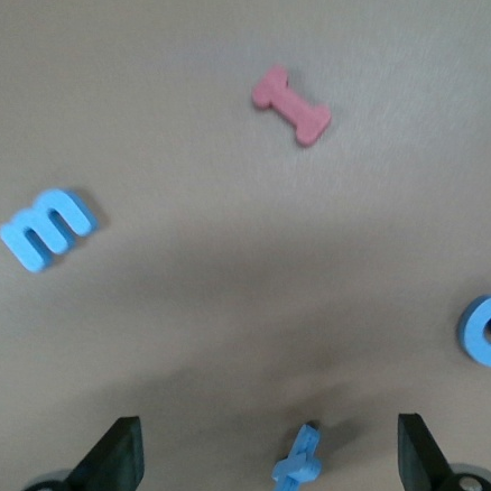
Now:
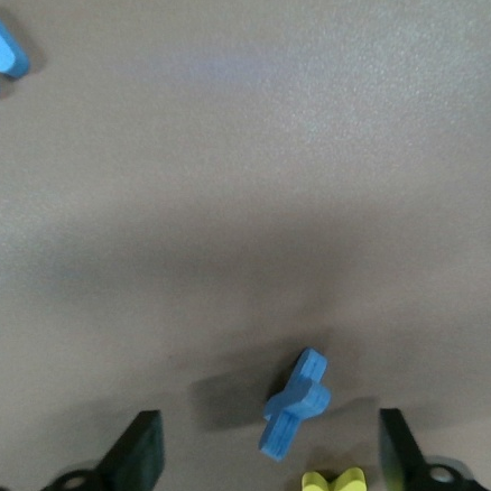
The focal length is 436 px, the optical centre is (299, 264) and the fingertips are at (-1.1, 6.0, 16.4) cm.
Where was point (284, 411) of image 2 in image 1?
[287, 476]
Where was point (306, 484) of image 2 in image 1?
out of view
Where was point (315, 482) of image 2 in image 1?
out of view
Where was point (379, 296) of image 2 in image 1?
[361, 379]
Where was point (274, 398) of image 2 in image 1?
[280, 463]
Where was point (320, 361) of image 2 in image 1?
[314, 436]
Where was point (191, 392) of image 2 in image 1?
[216, 458]
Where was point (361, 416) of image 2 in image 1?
[348, 475]
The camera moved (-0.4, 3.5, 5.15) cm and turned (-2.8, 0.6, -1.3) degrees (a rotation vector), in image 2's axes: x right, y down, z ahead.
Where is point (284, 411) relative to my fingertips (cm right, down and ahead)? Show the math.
Match in image 1: (287, 476)
Lens distortion: small
Without the rotation = (287, 476) rotated by (2.8, -0.6, 1.3) degrees = (278, 450)
Disparity in y = 450 - 411 = 39 px
Pixels from centre = 450 - 264 = 186 px
Depth = (focal length * move down - pixels from centre * move ahead) / disparity = (436 * 3.5 - 186 * 5.15) / 39 = (1526 - 957.9) / 39 = 568.1 / 39 = 14.6 cm
Right of the camera = (x - centre x) * depth / focal length = (284 - 299) * 14.6 / 436 = -0.5 cm
Down from the camera = (y - centre y) * depth / focal length = (411 - 264) * 14.6 / 436 = 4.9 cm
Offset = (right, down, depth) - fingertips = (-0.5, 4.9, 14.6) - (-1.1, 6.0, 16.4) = (0.6, -1.1, -1.8) cm
Between the fingers? maybe
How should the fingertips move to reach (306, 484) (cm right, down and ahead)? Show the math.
Match in image 1: out of view, so can't triangulate
Depth ~ 15.9 cm
Right of the camera = (x - centre x) * depth / focal length = (306 - 299) * 15.9 / 436 = 0.3 cm
Down from the camera = (y - centre y) * depth / focal length = (484 - 264) * 15.9 / 436 = 8.0 cm
Offset = (right, down, depth) - fingertips = (0.3, 8.0, 15.9) - (-1.1, 6.0, 16.4) = (1.4, 2.0, -0.5) cm
Between the fingers? no
